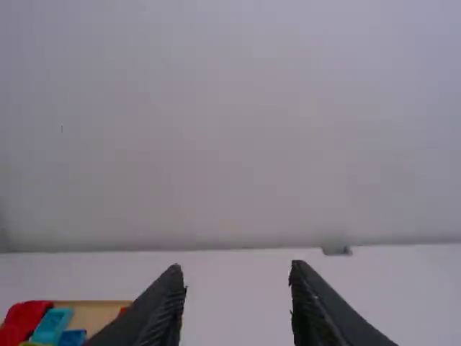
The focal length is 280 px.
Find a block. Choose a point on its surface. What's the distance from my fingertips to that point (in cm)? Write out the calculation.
Where the fingertips would meet: pixel (238, 277), depth ≈ 9.5 cm
Block: pixel (55, 321), depth ≈ 43.7 cm
Forward = object depth − fingertip depth = 43.7 − 9.5 = 34.2 cm
Right of the fingertips ≈ -28.6 cm
Down from the fingertips ≈ 19.4 cm
Total distance = √(forward² + right² + down²) = √(34.2² + (-28.6)² + 19.4²) = 48.6 cm
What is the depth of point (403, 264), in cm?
59.4
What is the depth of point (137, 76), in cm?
50.4
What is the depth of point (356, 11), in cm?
48.3
